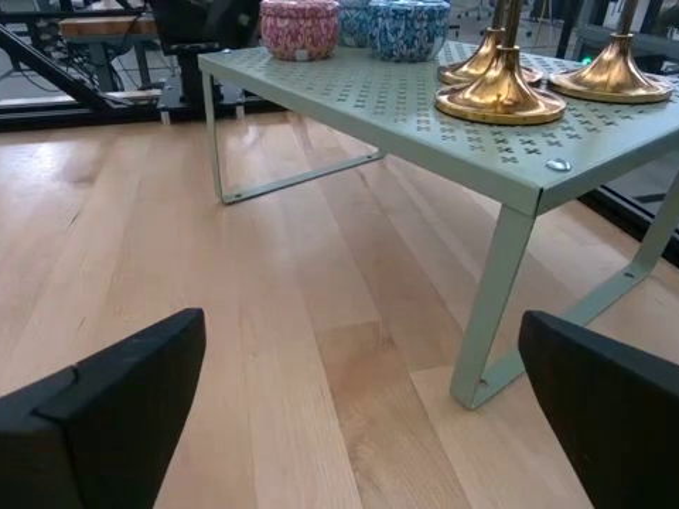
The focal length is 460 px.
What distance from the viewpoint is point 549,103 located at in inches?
9.21

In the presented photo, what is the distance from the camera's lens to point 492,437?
0.775 ft

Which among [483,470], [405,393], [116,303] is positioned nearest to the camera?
[483,470]

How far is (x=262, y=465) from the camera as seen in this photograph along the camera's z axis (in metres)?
0.220

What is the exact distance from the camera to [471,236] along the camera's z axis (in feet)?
1.310

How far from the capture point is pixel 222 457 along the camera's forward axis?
22.3cm

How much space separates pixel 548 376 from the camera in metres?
0.097

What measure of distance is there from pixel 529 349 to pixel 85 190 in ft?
1.605

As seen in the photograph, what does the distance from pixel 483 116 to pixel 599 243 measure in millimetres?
235

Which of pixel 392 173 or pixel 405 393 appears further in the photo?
pixel 392 173

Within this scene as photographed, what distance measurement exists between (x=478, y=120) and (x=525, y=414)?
157 mm

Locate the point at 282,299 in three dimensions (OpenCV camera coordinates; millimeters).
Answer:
(-41, 32, 327)

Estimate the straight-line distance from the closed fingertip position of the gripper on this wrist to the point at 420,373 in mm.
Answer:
175

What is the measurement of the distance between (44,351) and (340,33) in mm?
332

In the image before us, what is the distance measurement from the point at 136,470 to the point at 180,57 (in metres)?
0.653

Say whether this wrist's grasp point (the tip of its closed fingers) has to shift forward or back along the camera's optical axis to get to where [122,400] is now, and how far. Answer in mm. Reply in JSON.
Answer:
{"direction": "back", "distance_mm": 39}

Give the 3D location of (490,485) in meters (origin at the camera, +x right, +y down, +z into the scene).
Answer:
(0.070, 0.107, 0.214)

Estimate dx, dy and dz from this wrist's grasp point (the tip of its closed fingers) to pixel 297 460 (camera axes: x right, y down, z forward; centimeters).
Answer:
(-2.8, 8.2, 11.4)

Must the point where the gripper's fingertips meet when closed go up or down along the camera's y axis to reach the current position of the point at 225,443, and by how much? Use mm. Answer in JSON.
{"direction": "down", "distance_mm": 77}

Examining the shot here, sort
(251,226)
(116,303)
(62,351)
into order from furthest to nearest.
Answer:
(251,226) > (116,303) > (62,351)

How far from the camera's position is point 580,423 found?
87mm

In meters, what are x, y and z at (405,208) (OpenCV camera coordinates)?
(0.062, -0.044, 0.443)

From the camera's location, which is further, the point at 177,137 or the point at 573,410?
the point at 177,137

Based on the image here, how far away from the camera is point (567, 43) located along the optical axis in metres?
3.726

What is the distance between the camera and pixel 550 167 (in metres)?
0.186

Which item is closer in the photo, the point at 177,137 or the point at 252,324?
the point at 252,324

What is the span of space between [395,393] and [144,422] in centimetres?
19.9
